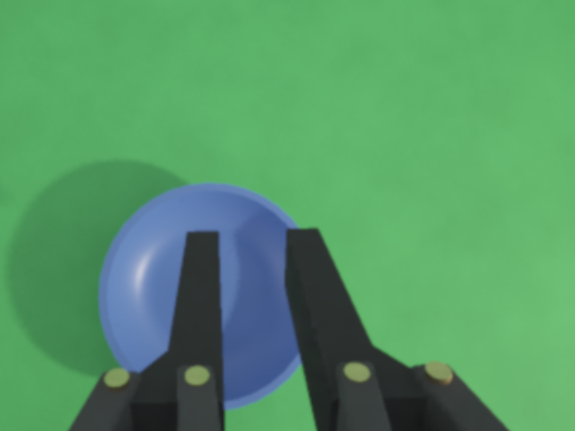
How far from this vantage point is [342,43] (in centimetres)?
23.4

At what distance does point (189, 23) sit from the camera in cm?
21.7

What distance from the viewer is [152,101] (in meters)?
0.21

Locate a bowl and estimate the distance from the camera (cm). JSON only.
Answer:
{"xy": [245, 284], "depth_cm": 20.5}

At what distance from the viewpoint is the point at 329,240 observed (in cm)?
22.0
